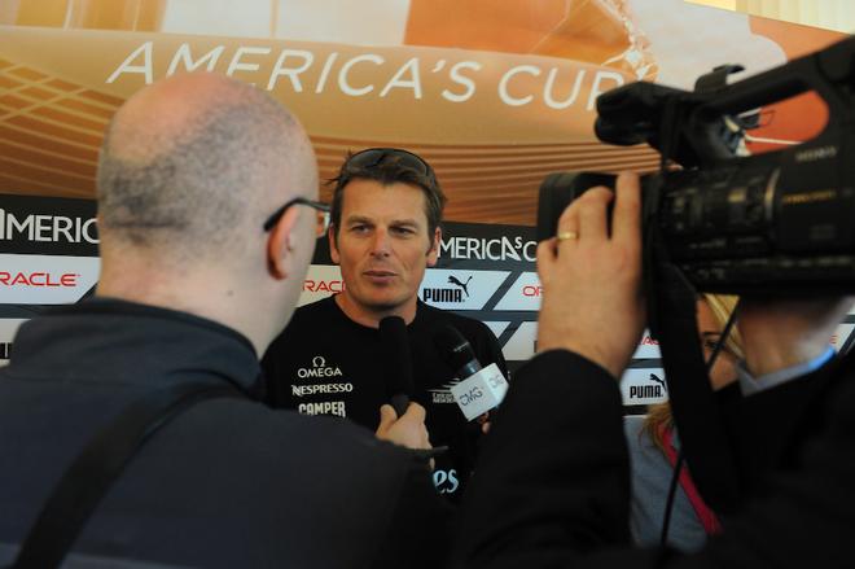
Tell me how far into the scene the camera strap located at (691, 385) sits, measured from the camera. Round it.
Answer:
About 0.9 m
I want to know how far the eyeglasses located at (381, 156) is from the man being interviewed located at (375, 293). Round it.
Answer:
About 0.2 m
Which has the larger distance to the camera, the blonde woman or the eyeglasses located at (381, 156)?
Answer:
The eyeglasses
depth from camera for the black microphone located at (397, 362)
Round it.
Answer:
About 1.5 m
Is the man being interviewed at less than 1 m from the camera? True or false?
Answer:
False
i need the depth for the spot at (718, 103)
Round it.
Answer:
About 0.9 m
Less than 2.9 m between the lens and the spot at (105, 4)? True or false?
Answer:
True
